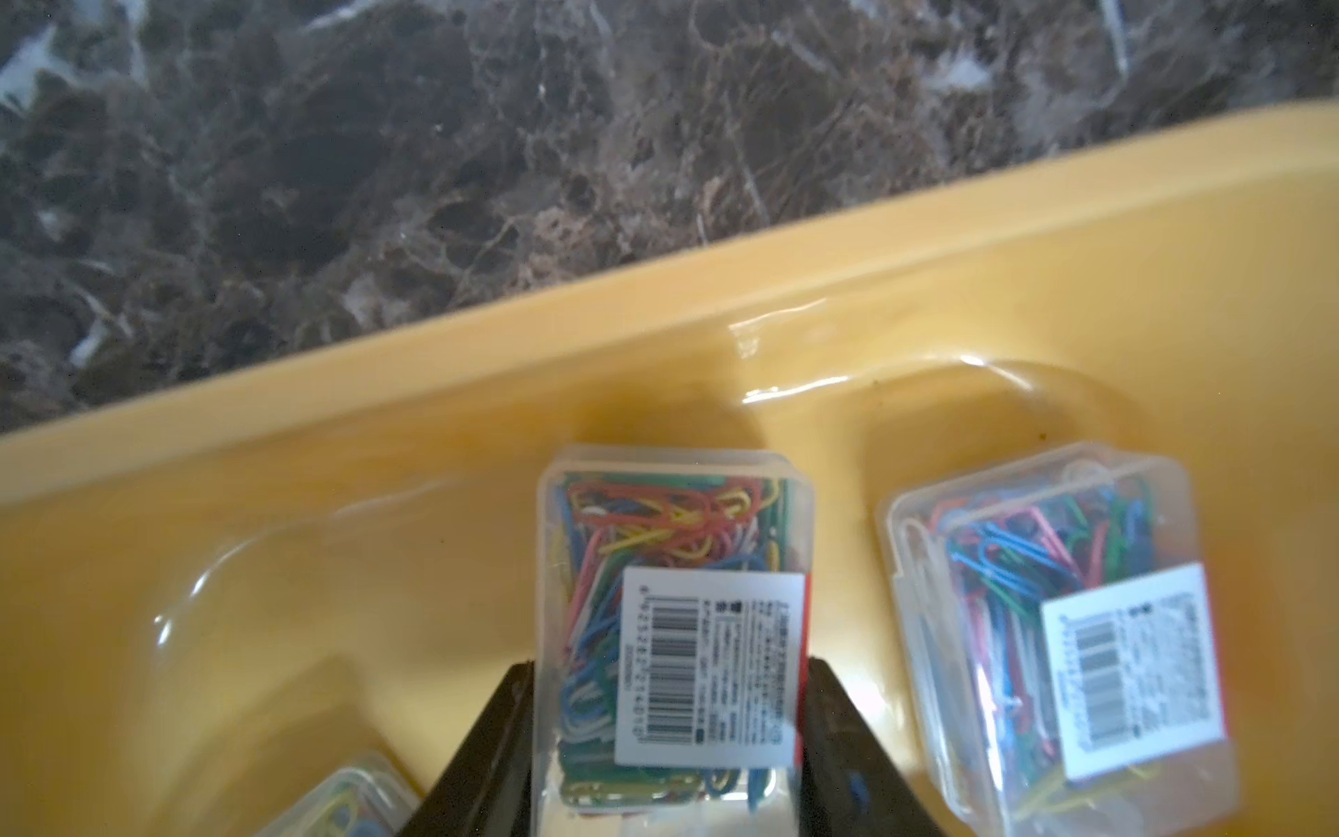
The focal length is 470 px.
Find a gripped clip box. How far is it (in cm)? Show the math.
Location: (673, 580)
Opposite edges: (537, 641), (804, 643)
Apparent size = sqrt((804 - 537)^2 + (643 - 641)^2) = 267 px
True size: about 4.6 cm
Distance from the camera = focal length * true size / apparent size = 470 * 4.6 / 267 = 8.1 cm
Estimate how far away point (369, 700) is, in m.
0.11
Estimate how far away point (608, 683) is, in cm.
7.8
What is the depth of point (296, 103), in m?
0.10
